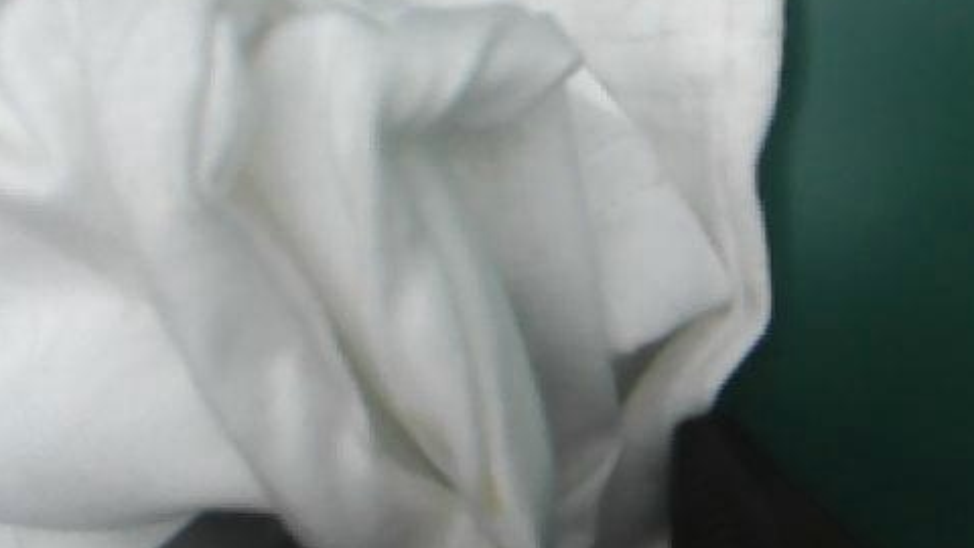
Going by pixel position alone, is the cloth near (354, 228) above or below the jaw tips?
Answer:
above
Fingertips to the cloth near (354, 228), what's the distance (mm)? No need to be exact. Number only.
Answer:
51
